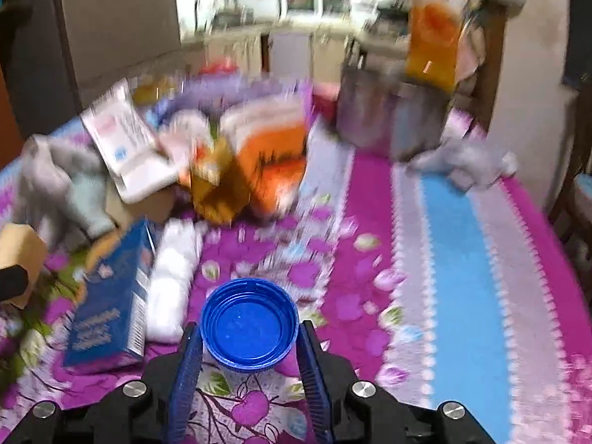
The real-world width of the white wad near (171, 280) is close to 2 centimetres.
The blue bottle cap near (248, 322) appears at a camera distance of 12 centimetres.
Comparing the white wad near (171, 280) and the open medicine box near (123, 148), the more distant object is the open medicine box.
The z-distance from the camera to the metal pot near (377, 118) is 28 centimetres.
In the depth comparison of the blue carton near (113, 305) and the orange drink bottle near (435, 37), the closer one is the blue carton.
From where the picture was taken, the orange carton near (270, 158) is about 22 centimetres away.
